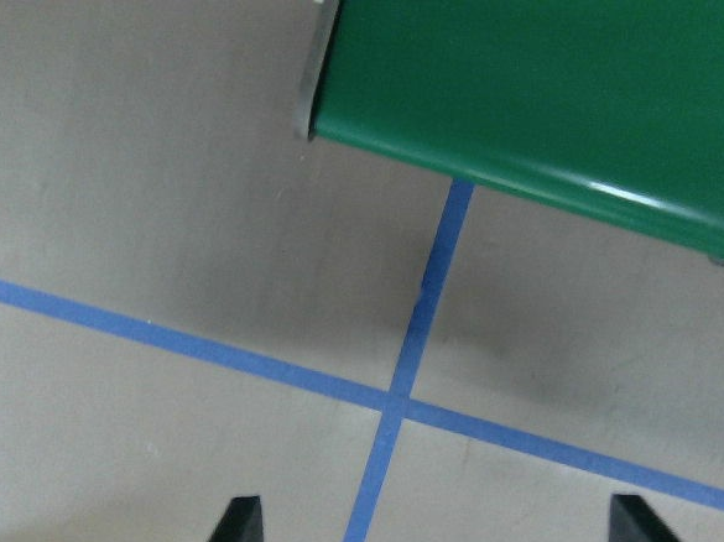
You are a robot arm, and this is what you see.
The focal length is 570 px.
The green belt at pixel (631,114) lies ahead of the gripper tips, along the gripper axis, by 36 millimetres.
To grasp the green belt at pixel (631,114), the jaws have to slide right.
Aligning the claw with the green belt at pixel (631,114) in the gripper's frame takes 64 millimetres to the right and 114 millimetres up.
